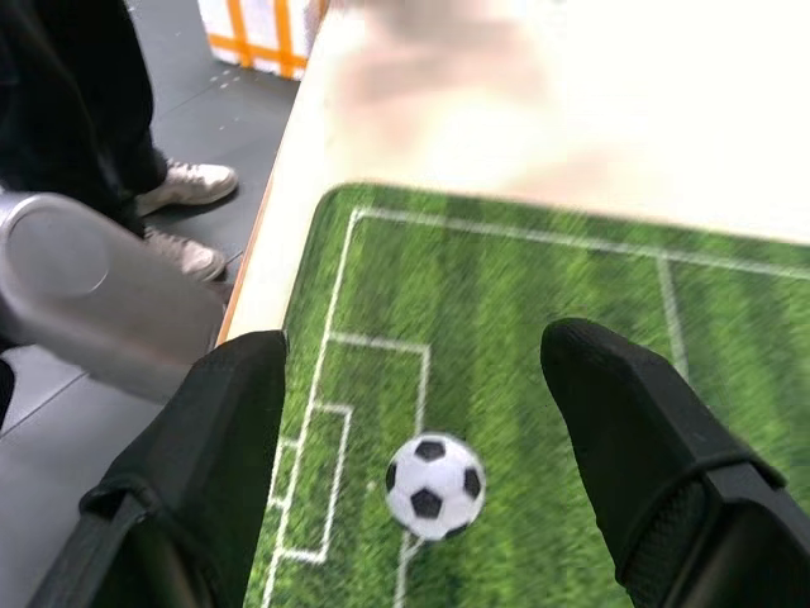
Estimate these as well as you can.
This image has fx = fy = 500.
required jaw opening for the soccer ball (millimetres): 23
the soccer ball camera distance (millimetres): 110
